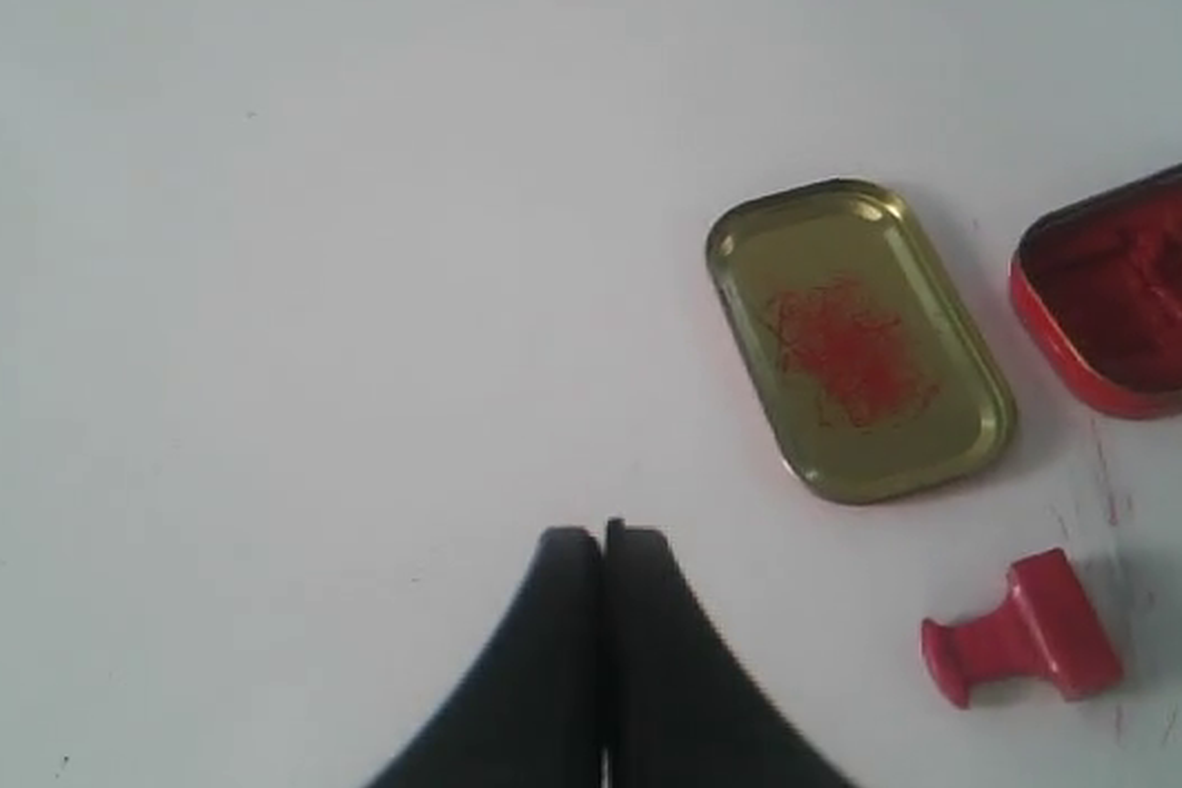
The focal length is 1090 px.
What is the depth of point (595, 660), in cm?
8.9
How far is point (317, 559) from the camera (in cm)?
39.6
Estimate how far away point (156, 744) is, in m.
0.368
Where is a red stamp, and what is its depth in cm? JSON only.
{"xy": [1025, 633], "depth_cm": 34.5}
